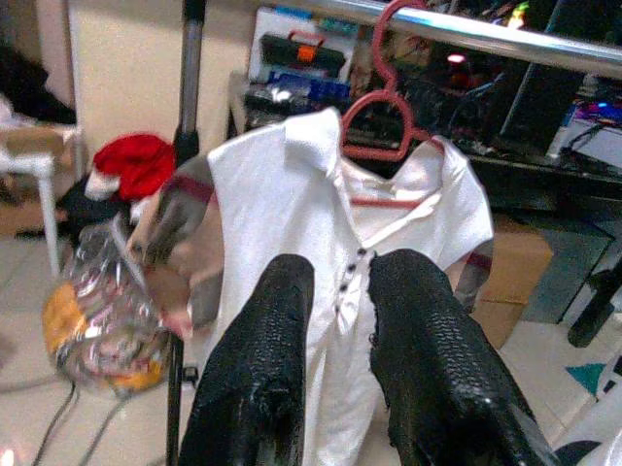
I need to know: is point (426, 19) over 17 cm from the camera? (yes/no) yes
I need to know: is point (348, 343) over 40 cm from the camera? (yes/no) yes
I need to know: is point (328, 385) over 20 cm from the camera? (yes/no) yes
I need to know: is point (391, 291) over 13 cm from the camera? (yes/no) no
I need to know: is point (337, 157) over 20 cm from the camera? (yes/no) yes
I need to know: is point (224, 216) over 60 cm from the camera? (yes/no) no
